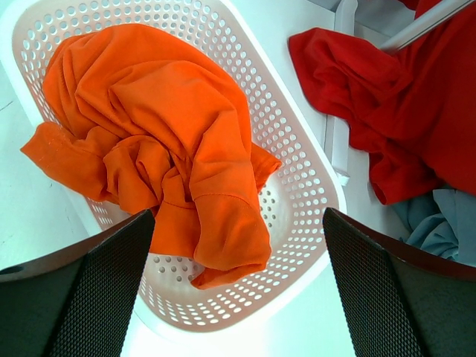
compared to the white basket at (297, 201), the orange shirt at (164, 134) is more to the left in this shot.
The way the white basket at (297, 201) must go, vertically in the frame, to land at the orange shirt at (164, 134) is up.
